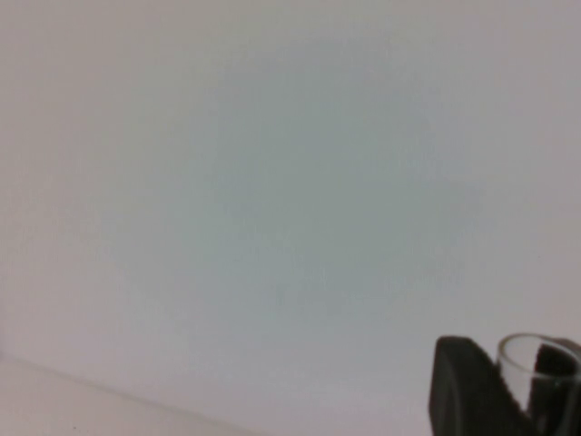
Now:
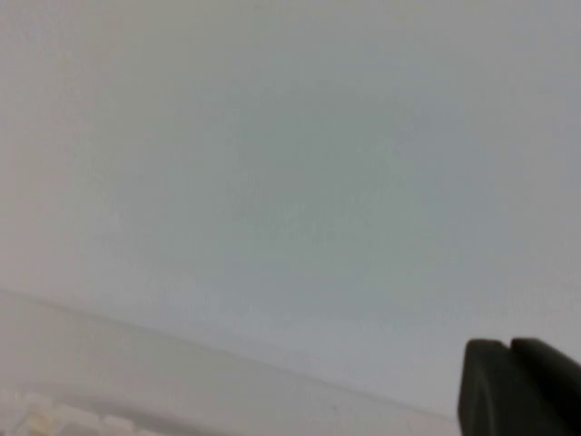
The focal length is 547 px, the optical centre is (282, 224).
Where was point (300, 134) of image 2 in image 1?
[417, 244]
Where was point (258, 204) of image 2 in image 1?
[379, 314]
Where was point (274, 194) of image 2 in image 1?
[395, 303]
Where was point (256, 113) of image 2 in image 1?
[371, 227]
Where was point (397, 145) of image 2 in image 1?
[520, 248]
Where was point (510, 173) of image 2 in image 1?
out of view
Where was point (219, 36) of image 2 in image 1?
[331, 162]
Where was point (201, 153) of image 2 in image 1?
[321, 267]
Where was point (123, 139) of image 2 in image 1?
[247, 259]
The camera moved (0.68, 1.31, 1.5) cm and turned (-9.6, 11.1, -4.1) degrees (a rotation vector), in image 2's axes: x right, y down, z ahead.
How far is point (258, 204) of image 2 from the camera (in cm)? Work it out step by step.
Match in image 1: (379, 314)
Lens distortion: small
Corrected for the turn = (379, 314) rotated by (9.6, -11.1, 4.1) degrees = (268, 223)
Shift in y = 223 - 204 = 19 px
Pixels from centre = 223 - 224 = -1 px
Depth = (focal length * move down - pixels from centre * move ahead) / shift = (547 * 1.31 - (-1) * 1.5) / 19 = (716.57 - (-1.5)) / 19 = 718.07 / 19 = 37.8 cm
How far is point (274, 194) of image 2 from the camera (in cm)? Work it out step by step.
Match in image 1: (395, 303)
Lens distortion: small
Corrected for the turn = (395, 303) rotated by (9.6, -11.1, 4.1) degrees = (284, 214)
Shift in y = 214 - 194 = 20 px
Pixels from centre = 214 - 224 = -10 px
Depth = (focal length * move down - pixels from centre * move ahead) / shift = (547 * 1.31 - (-10) * 1.5) / 20 = (716.57 - (-15)) / 20 = 731.57 / 20 = 36.6 cm
